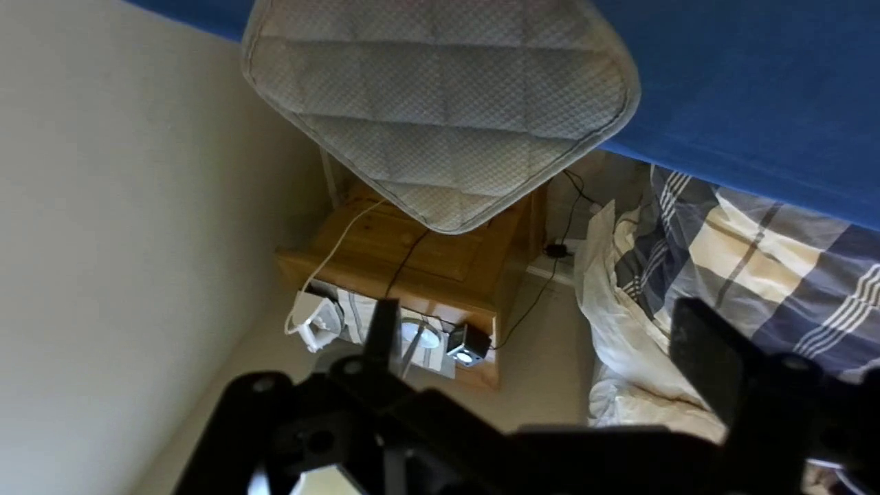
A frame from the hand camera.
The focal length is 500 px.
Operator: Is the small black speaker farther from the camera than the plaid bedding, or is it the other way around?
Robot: the small black speaker
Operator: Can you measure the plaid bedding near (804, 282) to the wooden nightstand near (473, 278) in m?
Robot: 0.787 metres
